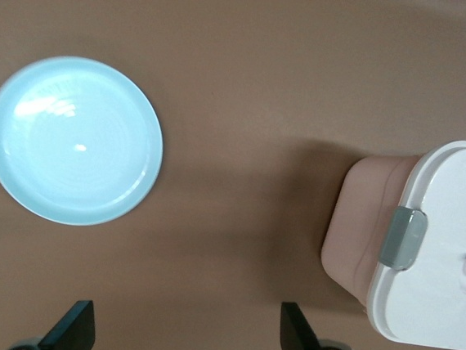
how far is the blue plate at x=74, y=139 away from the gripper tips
Around 279 mm, I'd say.

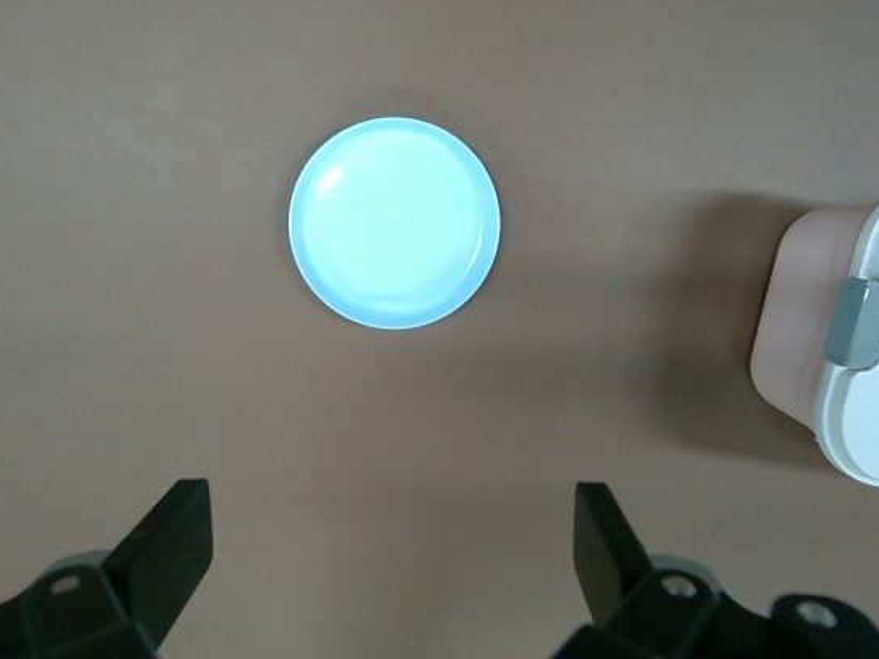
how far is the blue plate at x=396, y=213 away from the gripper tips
Around 412 mm, I'd say.

